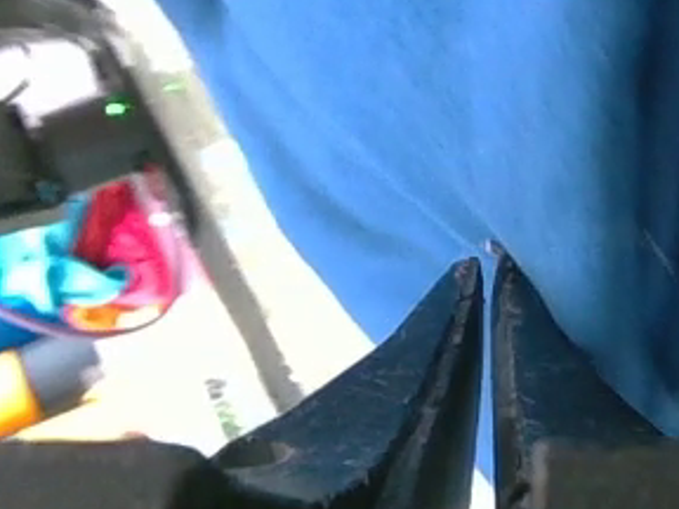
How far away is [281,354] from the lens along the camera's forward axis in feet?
1.882

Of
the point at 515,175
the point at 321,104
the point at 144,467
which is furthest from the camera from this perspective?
the point at 321,104

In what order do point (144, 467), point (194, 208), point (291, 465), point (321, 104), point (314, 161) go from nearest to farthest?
point (144, 467), point (291, 465), point (321, 104), point (314, 161), point (194, 208)

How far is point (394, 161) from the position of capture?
6.24 inches

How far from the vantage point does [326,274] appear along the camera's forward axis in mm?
223

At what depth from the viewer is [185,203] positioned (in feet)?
2.290

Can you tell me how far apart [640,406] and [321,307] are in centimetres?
27.5

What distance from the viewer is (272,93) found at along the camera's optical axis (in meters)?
0.218

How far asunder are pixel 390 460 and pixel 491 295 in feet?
0.226

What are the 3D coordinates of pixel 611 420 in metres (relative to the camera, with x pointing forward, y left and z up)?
(0.082, -0.024, -0.015)

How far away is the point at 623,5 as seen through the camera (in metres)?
0.084

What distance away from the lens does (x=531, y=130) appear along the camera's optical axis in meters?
0.106

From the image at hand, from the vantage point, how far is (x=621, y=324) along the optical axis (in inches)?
4.44

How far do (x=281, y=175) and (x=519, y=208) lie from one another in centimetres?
11.8

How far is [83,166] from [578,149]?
2.048ft

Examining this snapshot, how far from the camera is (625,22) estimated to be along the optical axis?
0.278 ft

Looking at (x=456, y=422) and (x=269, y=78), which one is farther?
(x=269, y=78)

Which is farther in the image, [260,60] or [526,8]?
[260,60]

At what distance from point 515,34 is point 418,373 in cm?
3.9

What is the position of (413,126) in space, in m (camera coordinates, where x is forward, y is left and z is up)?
(0.147, -0.012, 0.020)

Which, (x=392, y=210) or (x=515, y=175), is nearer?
(x=515, y=175)

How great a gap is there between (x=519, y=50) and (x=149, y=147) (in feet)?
2.011

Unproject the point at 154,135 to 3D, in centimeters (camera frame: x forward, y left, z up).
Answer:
(68.9, 12.8, 8.6)
